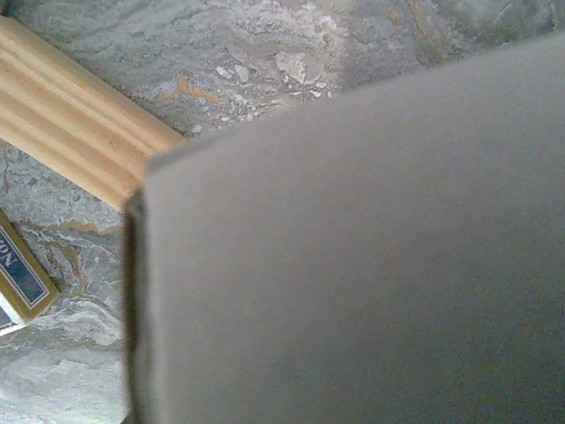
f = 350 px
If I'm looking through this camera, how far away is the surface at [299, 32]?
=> 4.1 inches
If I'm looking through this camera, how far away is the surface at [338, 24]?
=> 4.1 inches
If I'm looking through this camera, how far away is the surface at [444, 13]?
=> 4.0 inches
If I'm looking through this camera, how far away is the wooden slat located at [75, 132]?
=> 3.9 inches
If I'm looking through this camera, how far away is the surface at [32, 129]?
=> 3.9 inches
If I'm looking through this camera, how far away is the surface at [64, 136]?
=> 3.9 inches
